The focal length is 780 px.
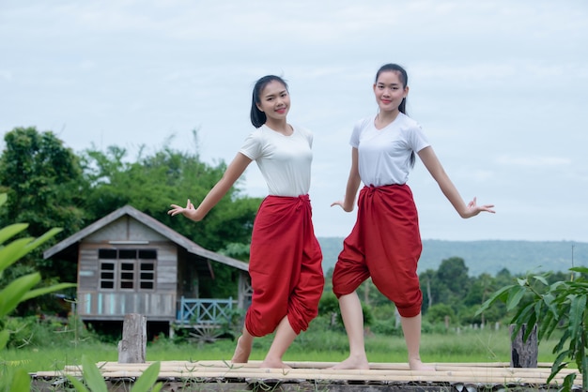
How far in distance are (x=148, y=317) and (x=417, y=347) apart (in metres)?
15.1

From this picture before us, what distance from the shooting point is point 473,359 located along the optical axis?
11492 millimetres

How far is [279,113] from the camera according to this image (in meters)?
4.89

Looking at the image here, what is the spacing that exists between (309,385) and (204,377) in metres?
0.60

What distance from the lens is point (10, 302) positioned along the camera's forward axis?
1385 mm

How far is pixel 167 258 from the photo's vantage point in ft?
62.6

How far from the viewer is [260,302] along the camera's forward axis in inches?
190

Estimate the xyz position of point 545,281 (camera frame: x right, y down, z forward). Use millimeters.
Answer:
(1095, 375, 3391)

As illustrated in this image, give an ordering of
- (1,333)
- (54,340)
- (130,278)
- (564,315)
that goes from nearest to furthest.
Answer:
(1,333)
(564,315)
(54,340)
(130,278)

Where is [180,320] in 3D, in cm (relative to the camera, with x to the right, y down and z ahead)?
(-276, 303, 1895)

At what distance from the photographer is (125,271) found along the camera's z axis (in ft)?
63.4

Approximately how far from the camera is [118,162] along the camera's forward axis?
23766mm

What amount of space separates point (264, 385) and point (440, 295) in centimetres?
2156

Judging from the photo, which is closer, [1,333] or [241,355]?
[1,333]

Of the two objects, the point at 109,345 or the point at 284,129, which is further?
the point at 109,345

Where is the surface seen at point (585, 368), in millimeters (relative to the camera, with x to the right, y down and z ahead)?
(1329, 786, 3547)

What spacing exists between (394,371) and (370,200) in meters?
1.06

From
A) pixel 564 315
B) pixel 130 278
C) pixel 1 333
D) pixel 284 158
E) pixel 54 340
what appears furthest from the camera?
pixel 130 278

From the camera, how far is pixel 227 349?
1652 centimetres

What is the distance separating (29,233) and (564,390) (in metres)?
18.2

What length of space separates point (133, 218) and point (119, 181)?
14.1 ft

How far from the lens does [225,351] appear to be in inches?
622

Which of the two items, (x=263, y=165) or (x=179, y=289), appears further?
(x=179, y=289)
